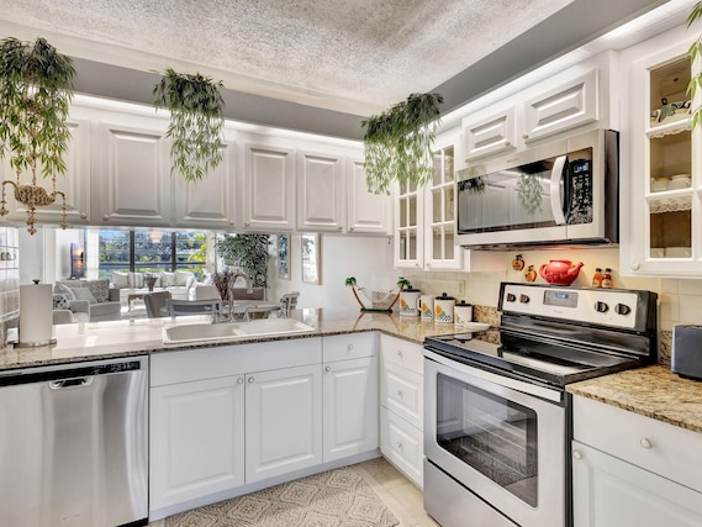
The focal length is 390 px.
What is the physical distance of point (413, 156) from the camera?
248 centimetres

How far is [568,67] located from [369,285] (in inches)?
95.0

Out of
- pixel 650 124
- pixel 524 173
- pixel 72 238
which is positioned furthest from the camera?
pixel 72 238

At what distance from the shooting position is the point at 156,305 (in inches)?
136

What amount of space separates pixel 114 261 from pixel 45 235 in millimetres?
1336

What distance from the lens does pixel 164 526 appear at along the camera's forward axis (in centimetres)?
196

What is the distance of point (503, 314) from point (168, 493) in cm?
206

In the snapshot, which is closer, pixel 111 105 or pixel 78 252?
pixel 111 105

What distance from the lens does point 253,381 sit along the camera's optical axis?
2.17 metres

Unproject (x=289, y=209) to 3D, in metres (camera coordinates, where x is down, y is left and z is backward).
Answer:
(-0.38, 0.44, -2.75)

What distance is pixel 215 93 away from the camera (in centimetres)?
214

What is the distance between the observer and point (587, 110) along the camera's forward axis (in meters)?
1.69

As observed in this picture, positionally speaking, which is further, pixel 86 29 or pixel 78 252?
pixel 78 252

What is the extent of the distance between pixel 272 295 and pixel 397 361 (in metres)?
5.14

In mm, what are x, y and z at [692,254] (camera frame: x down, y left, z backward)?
(-31, -1230, -1414)

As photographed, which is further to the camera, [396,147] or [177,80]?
[396,147]

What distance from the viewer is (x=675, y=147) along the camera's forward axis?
1569mm

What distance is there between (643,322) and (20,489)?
279 centimetres

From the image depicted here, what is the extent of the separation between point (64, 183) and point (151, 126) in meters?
0.57

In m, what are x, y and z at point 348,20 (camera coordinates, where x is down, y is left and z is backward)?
(-1.25, 0.01, -2.00)

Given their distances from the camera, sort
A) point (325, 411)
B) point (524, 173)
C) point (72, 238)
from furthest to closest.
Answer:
point (72, 238)
point (325, 411)
point (524, 173)

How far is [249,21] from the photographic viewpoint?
78.7 inches

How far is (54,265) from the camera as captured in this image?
287 inches
